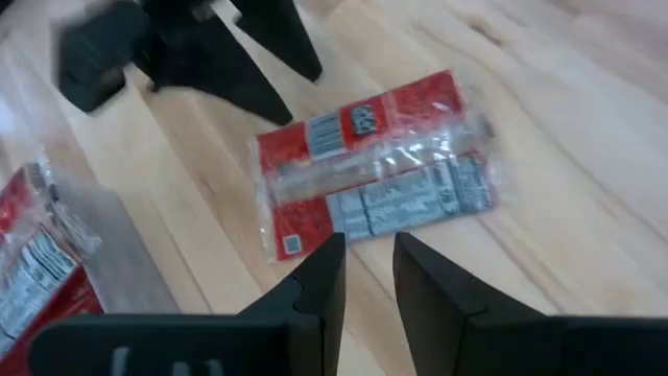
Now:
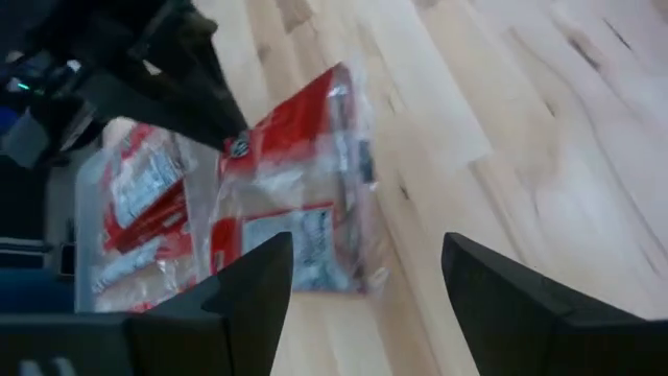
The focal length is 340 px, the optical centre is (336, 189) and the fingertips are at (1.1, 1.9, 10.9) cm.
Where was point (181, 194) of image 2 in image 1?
[82, 286]
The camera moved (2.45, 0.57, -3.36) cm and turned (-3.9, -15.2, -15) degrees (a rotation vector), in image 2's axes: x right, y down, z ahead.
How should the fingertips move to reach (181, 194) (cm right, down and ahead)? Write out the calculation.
In image 1: (82, 286)
Lens distortion: small, but there's too little parallax to triangulate reliably
Depth ≈ 32.1 cm
Right of the camera = (x - centre x) · depth / focal length = (181 - 336) · 32.1 / 340 = -14.6 cm
Down from the camera = (y - centre y) · depth / focal length = (194 - 189) · 32.1 / 340 = 0.5 cm
Offset = (right, down, depth) - fingertips = (-14.6, 0.5, 32.1) - (1.1, 1.9, 10.9) = (-15.7, -1.4, 21.2) cm
If I closed now, would that point be between the fingertips? no
